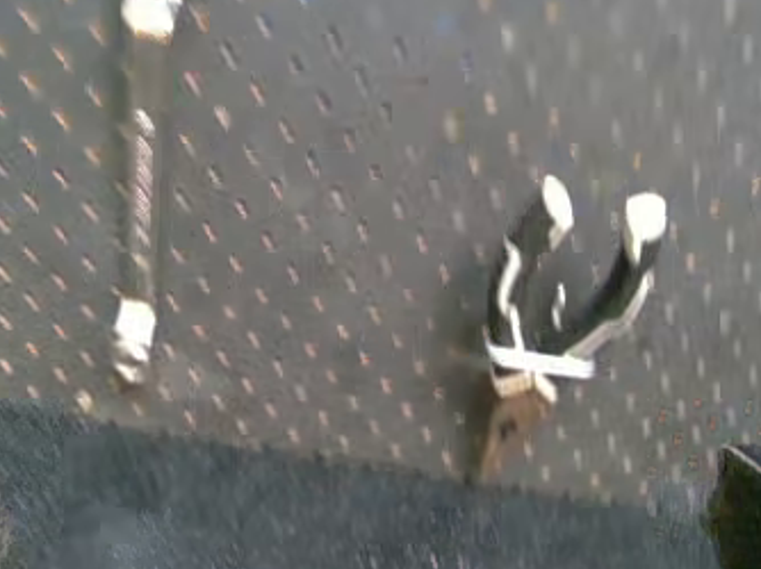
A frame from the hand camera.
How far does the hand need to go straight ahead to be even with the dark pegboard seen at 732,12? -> Approx. 218 mm.
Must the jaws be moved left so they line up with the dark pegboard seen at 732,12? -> No.
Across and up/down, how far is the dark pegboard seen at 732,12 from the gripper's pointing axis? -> 132 mm right / 24 mm up.
